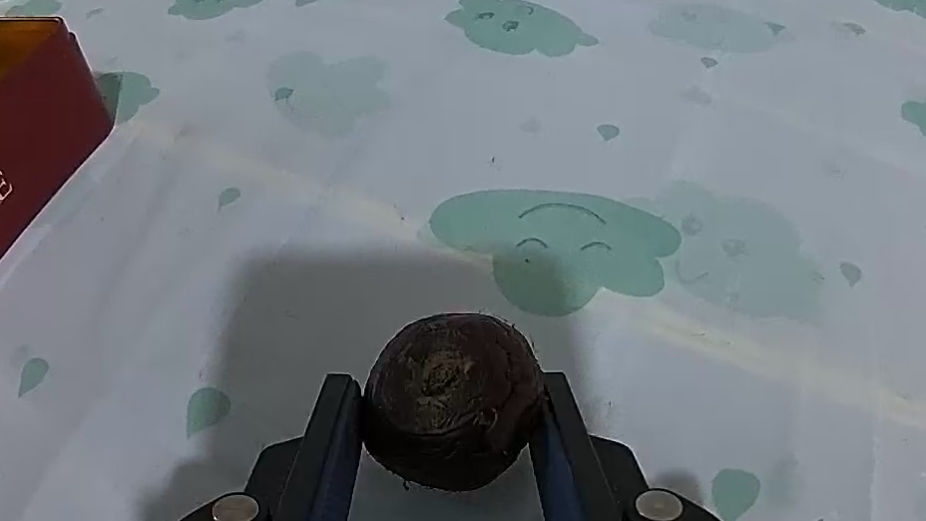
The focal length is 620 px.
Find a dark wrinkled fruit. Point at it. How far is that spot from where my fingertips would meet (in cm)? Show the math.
Where the fingertips would meet: at (448, 404), depth ~ 12.9 cm
Dark wrinkled fruit: at (452, 401), depth ~ 10.5 cm
Ahead = object depth - fingertip depth = 10.5 - 12.9 = -2.4 cm
Right of the fingertips ~ 0.0 cm
Down from the fingertips ~ -0.8 cm
Total distance = sqrt(ahead**2 + right**2 + down**2) = sqrt((-2.4)**2 + 0.0**2 + (-0.8)**2) = 2.5 cm
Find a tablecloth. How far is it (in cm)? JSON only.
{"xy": [647, 115], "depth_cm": 20.4}
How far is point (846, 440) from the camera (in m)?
0.119
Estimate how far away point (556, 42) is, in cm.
23.9
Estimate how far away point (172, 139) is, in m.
0.216
